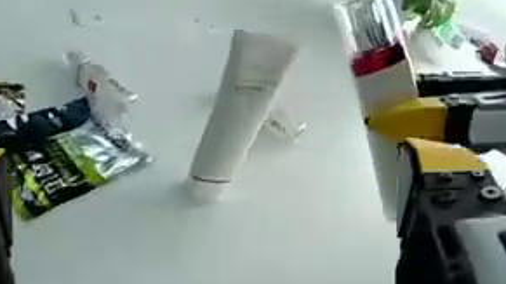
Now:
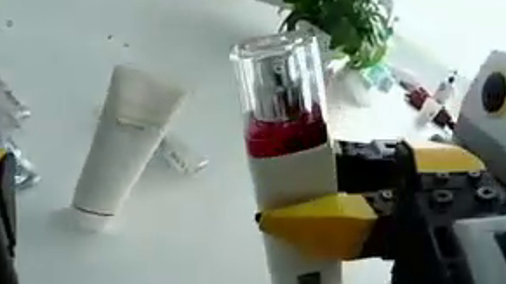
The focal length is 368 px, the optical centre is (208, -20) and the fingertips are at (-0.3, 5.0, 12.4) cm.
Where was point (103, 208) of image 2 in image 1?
[220, 175]
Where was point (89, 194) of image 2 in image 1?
[207, 162]
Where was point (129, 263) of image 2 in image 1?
[247, 226]
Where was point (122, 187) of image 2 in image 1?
[239, 151]
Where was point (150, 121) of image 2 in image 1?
[268, 80]
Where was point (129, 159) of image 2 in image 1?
[247, 122]
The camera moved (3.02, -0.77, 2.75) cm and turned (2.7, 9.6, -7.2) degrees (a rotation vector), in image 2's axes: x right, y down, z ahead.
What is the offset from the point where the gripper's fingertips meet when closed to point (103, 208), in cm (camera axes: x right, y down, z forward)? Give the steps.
Same point in image 1: (220, 175)
Lens distortion: too large to triangulate
Estimated depth ≈ 26.5 cm
Right of the camera ≈ -9.1 cm
Down from the camera ≈ 19.7 cm
From the fingertips = (right, down, depth) - fingertips = (-9.1, 19.7, 26.5) - (-0.3, 5.0, 12.4) = (-8.8, 14.7, 14.1) cm
Would closing now pinch that exact spot? no
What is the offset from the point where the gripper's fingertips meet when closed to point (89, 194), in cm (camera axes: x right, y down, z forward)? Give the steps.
Same point in image 1: (207, 162)
Lens distortion: too large to triangulate
Estimated depth ≈ 25.9 cm
Right of the camera ≈ -10.0 cm
Down from the camera ≈ 17.8 cm
From the fingertips = (right, down, depth) - fingertips = (-10.0, 17.8, 25.9) - (-0.3, 5.0, 12.4) = (-9.7, 12.8, 13.5) cm
Would closing now pinch that exact spot? no
